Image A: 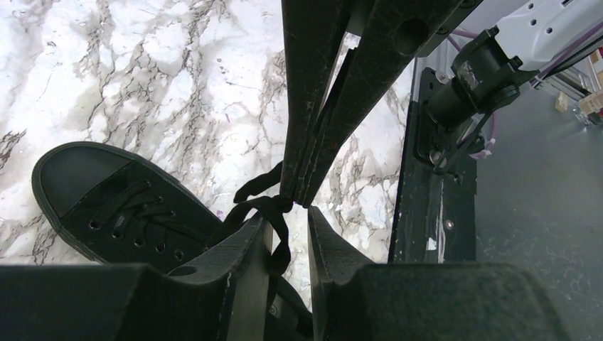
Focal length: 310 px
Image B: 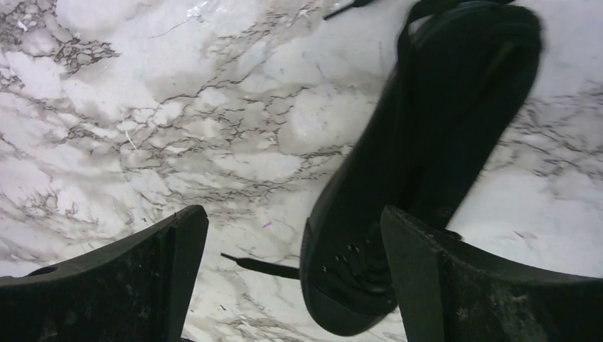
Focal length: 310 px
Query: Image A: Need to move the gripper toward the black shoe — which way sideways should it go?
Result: Left.
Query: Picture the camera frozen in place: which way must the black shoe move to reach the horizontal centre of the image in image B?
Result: Left.
